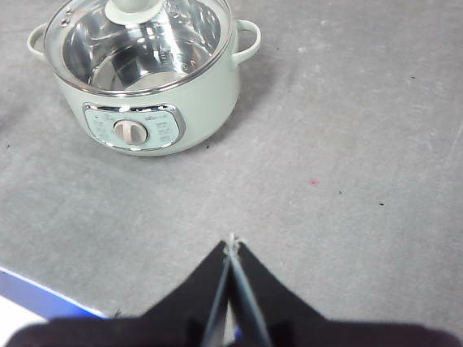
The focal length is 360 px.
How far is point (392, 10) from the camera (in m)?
0.668
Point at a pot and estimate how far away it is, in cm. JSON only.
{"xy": [143, 57], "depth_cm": 57.0}
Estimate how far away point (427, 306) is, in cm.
40.2
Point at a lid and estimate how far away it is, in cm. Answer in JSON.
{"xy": [169, 32], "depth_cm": 54.8}
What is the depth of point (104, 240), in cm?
46.2
